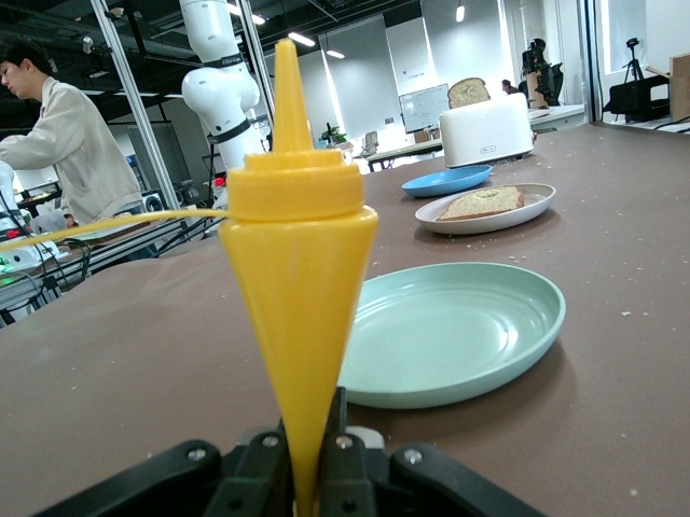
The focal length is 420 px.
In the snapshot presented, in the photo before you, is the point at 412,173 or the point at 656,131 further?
the point at 412,173

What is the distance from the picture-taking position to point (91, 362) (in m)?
0.450

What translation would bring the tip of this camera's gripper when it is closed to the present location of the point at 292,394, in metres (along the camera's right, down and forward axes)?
(-0.004, -0.023, -0.050)

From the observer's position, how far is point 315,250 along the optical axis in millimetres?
101

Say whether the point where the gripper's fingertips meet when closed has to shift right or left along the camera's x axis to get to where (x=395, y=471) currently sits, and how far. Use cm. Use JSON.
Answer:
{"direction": "right", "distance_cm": 2.3}

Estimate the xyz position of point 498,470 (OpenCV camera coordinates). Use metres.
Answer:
(0.071, 0.098, 0.194)

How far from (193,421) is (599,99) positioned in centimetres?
162.6

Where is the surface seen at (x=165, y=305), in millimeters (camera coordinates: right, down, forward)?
(-258, 64, 587)

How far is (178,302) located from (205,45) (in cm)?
74.1

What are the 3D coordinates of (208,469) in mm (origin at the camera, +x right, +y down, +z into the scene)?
(-36, 54, 108)

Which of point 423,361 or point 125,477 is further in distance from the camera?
point 423,361

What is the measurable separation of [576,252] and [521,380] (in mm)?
223

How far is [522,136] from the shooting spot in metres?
1.097

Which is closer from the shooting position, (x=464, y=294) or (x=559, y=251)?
(x=464, y=294)

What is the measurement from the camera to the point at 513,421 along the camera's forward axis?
0.221 metres

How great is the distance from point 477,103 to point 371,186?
1.206 feet

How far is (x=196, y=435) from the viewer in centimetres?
27.8

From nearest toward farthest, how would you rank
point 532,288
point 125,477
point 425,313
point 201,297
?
point 125,477, point 532,288, point 425,313, point 201,297

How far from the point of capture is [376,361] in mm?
305

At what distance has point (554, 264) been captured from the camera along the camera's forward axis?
15.77 inches

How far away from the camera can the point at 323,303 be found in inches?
4.20

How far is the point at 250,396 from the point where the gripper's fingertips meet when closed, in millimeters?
162

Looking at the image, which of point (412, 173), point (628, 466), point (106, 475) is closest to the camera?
point (628, 466)

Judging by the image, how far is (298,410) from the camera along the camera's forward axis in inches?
4.54

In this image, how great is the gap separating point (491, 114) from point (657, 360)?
984 millimetres

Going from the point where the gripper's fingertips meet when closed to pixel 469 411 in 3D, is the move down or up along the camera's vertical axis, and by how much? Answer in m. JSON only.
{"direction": "down", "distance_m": 0.027}

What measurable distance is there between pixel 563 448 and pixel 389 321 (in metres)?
0.182
